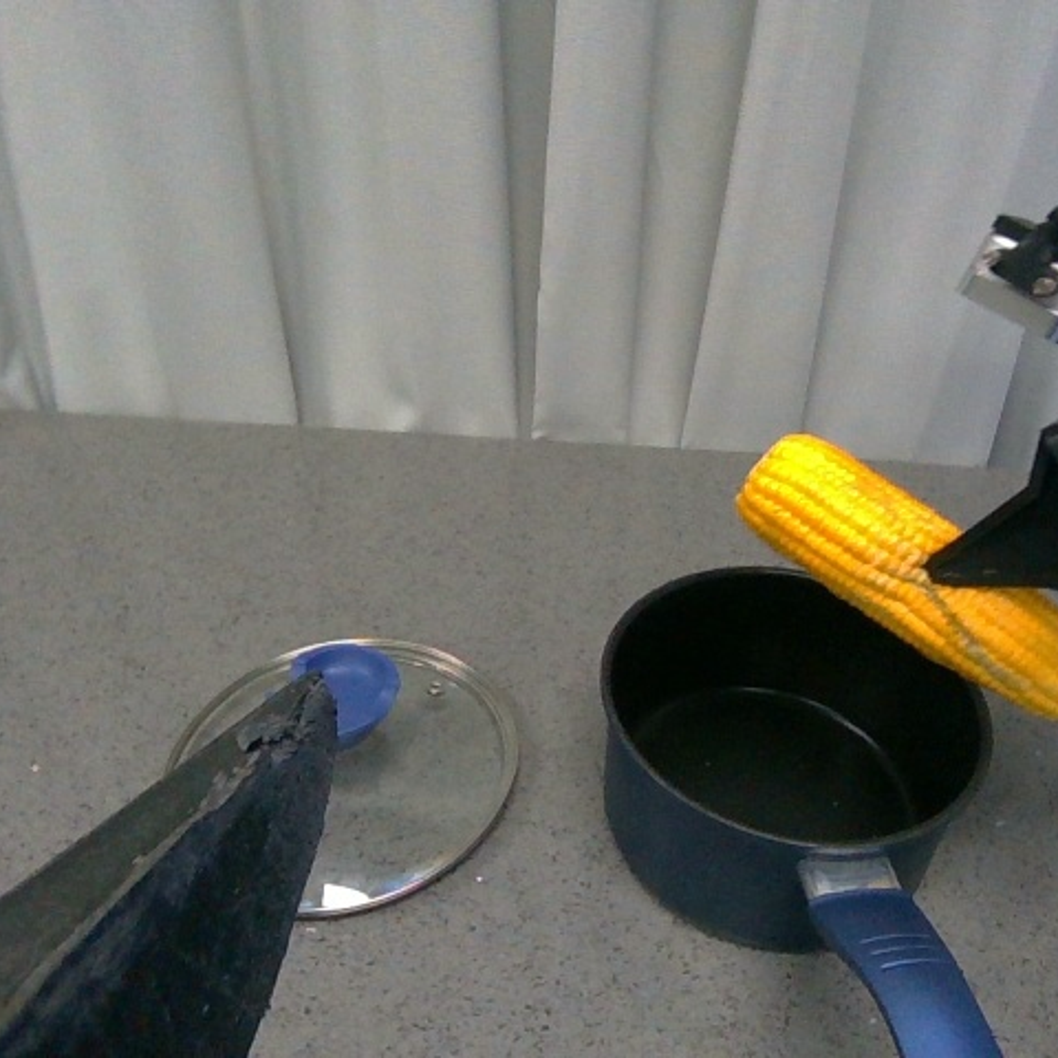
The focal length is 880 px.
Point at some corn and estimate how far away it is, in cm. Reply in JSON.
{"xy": [814, 501], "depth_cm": 33.7}
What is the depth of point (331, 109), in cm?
59.9
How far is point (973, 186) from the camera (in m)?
0.616
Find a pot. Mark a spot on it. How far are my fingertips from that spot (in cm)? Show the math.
Where the fingertips would meet: at (703, 702), depth ≈ 10.2 cm
Pot: at (794, 759), depth ≈ 45.1 cm
Forward = object depth − fingertip depth = 45.1 − 10.2 = 34.9 cm
Right of the fingertips ≈ 8.2 cm
Down from the fingertips ≈ 9.3 cm
Total distance = √(forward² + right² + down²) = √(34.9² + 8.2² + 9.3²) = 37.0 cm
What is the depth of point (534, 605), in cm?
55.5
